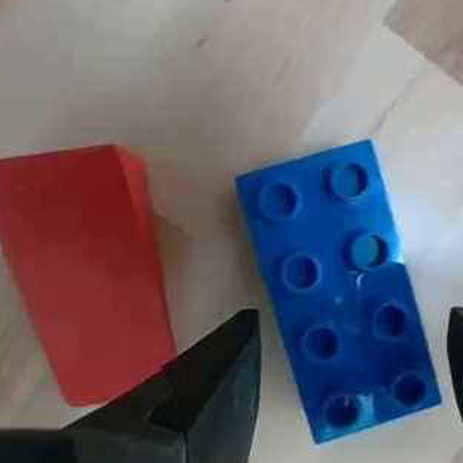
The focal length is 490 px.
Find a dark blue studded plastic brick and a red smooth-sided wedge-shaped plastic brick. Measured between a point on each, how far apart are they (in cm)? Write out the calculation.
Dark blue studded plastic brick: pixel (338, 291), depth: about 10.7 cm
Red smooth-sided wedge-shaped plastic brick: pixel (79, 270), depth: about 10.4 cm
Offset in the image plane: about 5.6 cm
Depth offset = 10.7 - 10.4 = 0.3 cm
Straight-line distance = sqrt(offset in the image plane^2 + depth offset^2) = sqrt(5.6^2 + 0.3^2) = 5.6 cm
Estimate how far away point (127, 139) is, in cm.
12.1
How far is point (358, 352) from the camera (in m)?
0.11
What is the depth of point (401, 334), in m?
0.11
